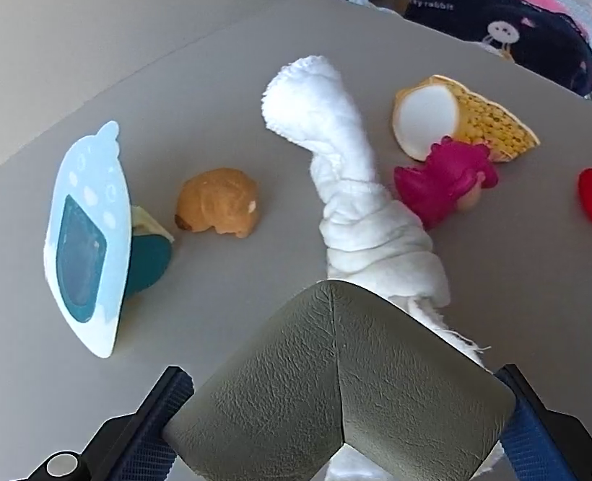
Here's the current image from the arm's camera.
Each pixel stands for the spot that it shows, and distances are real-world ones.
**I'm wondering how far the point at (224,78) is from the point at (505,438). Answer in a sentence.**
A straight line from the point at (505,438) to the point at (224,78) would be 328 mm long.

**What's the camera's distance to the point at (409,92)? Answer in a sentence.**
Along the camera's viewing axis, the point at (409,92) is 272 mm out.

**What's the distance to the point at (115,442) from the camera position? Answer in a sentence.**
From the lens, the point at (115,442) is about 80 mm away.

**Relative to the camera, is the point at (41,412) nearer than the point at (505,438)?**
no

